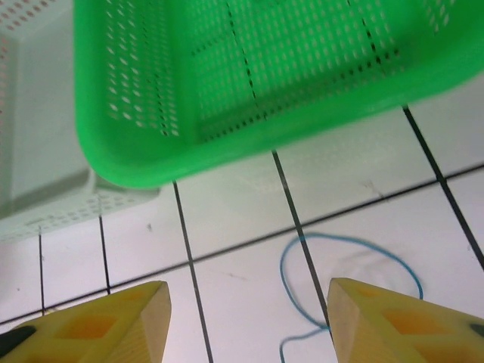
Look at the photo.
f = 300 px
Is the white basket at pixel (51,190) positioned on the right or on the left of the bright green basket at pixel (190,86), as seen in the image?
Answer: left
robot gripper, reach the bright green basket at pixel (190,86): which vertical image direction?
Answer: up
